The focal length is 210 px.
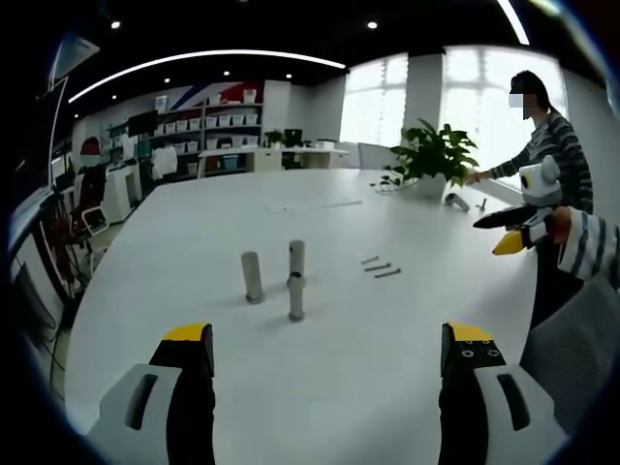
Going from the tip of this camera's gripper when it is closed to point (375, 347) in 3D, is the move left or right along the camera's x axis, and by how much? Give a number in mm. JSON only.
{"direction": "right", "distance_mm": 53}

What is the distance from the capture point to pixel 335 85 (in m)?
3.905

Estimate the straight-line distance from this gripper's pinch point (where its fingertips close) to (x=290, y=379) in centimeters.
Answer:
9.0

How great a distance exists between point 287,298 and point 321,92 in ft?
18.822

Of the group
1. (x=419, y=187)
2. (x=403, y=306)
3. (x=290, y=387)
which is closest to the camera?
(x=290, y=387)

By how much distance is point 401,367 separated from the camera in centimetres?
16.8

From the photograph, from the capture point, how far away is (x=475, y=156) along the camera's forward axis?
1804mm

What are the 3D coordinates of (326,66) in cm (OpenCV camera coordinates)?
(9.7, -424.7, 379.6)

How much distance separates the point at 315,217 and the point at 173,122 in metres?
5.544

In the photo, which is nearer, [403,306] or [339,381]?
[339,381]

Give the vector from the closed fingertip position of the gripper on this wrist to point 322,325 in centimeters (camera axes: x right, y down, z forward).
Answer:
(-0.5, 4.3, 10.1)

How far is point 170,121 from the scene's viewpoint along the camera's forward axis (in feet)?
11.523

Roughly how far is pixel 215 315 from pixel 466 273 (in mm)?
424

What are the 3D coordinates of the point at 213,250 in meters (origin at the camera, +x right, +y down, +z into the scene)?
(-0.197, 0.025, 0.330)

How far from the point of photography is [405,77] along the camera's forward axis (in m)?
2.351

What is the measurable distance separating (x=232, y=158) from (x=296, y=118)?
7.072 feet

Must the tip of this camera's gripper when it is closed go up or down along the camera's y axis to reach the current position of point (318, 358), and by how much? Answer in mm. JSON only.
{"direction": "down", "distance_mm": 63}

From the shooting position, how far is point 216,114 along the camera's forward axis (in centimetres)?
402.9

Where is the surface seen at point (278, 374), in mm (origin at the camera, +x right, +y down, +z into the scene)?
(-42, 129, 157)

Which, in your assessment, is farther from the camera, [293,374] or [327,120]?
[327,120]

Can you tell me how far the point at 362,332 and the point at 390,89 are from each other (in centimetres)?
376.7

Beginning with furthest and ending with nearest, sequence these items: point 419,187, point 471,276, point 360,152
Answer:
point 360,152
point 419,187
point 471,276

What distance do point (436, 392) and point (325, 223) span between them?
0.400 m

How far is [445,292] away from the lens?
27.6cm

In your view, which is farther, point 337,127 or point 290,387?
point 337,127

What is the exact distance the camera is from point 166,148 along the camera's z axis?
10.187 feet

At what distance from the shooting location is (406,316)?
234 mm
